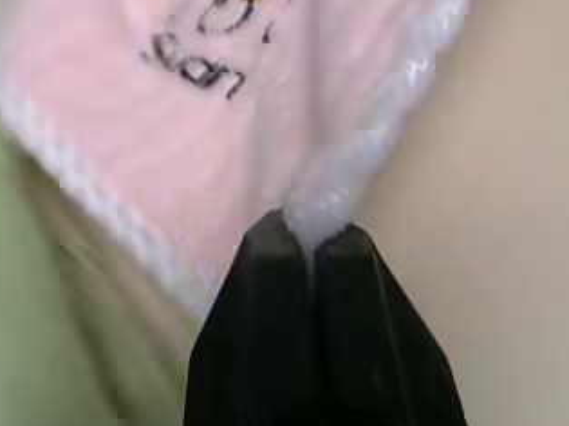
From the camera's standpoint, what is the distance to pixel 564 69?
21.6 centimetres

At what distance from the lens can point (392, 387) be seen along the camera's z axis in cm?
8.1

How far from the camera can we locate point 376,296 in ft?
0.306

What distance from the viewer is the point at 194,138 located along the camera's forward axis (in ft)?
0.600

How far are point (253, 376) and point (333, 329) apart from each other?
0.039ft

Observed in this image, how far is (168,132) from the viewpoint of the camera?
0.185m

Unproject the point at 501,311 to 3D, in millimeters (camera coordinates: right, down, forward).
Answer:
(58, 26, 200)

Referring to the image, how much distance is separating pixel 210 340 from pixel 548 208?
14.0 centimetres

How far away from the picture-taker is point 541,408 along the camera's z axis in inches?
7.49

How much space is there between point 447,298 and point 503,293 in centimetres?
1.5

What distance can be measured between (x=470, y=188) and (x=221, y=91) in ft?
0.254

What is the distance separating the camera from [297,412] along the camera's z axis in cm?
8.1

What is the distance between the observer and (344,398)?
0.081 m

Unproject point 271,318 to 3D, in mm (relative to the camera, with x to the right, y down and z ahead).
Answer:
(-2, 13, 91)

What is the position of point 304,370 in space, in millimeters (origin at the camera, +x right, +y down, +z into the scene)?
(2, 18, 85)

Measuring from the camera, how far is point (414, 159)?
20.2 centimetres
